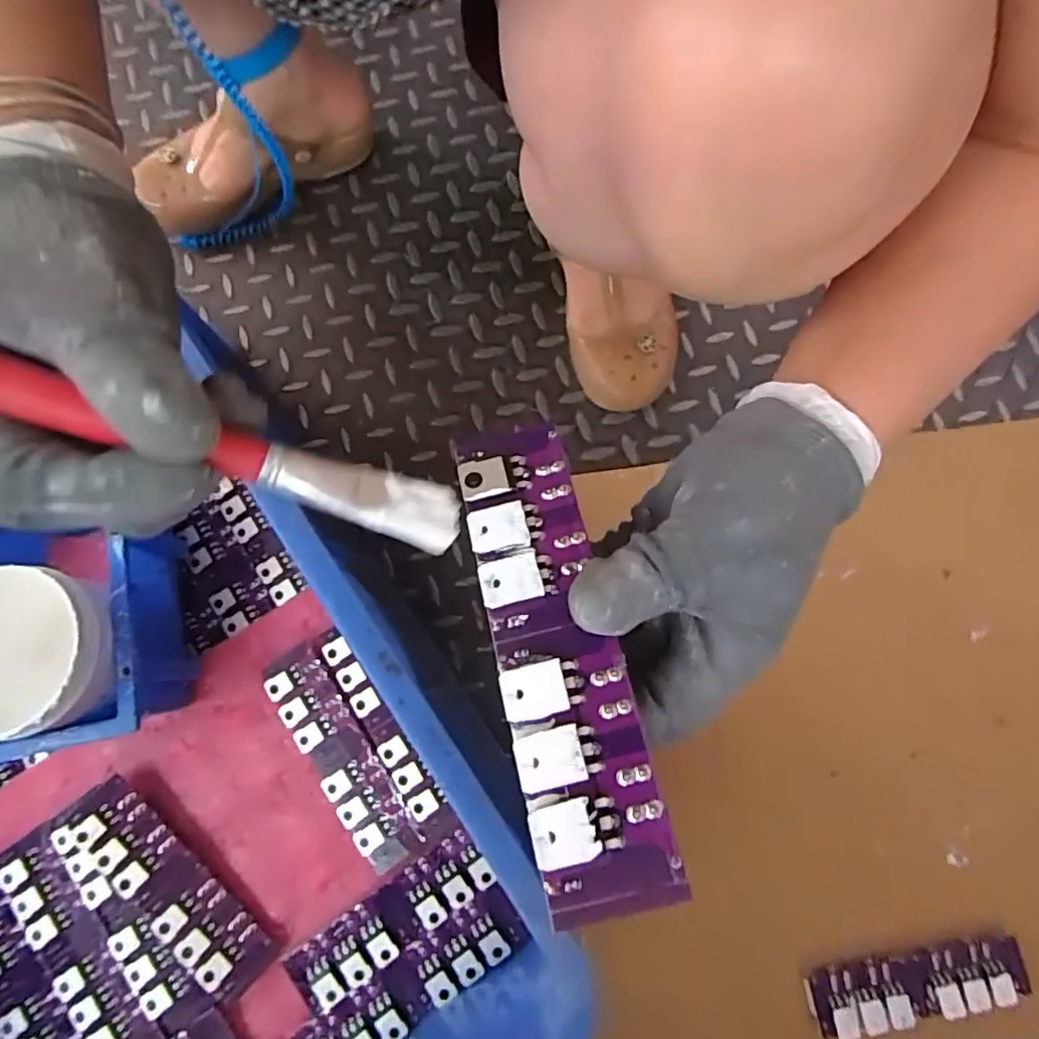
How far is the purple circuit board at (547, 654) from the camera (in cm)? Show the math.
Edge pixels: (493, 429), (625, 914)
True size ≈ 16.5 cm
Apparent size = √((625 − 493)² + (914 − 429)²) = 503 px
Focal length ≈ 600 px
Distance = focal length × true size / apparent size = 600 × 16.5 / 503 = 19.7 cm
